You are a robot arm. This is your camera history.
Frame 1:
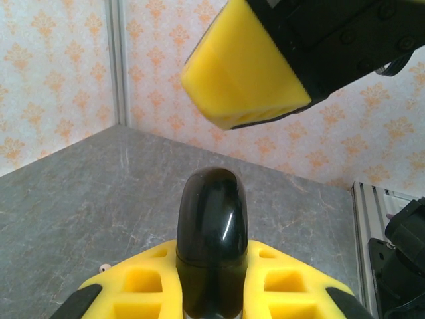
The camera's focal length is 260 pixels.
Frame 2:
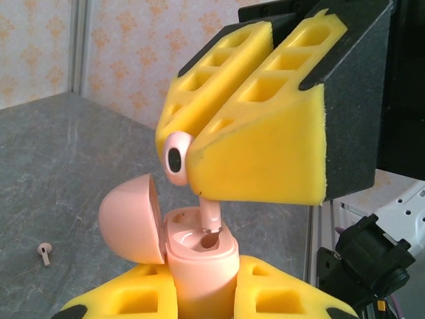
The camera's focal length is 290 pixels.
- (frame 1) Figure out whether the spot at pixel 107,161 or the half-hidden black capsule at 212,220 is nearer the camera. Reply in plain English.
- It looks like the half-hidden black capsule at 212,220 is nearer.
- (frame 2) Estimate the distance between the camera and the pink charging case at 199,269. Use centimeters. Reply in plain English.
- 7.0 cm from the camera.
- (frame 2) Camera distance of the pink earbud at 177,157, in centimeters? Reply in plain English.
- Maybe 7.8 cm.
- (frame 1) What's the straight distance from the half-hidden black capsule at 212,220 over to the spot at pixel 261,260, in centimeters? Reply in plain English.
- Around 1.9 cm, point to point.
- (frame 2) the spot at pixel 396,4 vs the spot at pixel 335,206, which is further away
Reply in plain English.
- The more distant is the spot at pixel 335,206.
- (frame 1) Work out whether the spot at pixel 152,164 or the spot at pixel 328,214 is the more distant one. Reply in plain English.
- The spot at pixel 152,164 is further.
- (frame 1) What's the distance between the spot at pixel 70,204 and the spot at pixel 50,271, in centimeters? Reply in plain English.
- About 14.9 cm, straight-line.
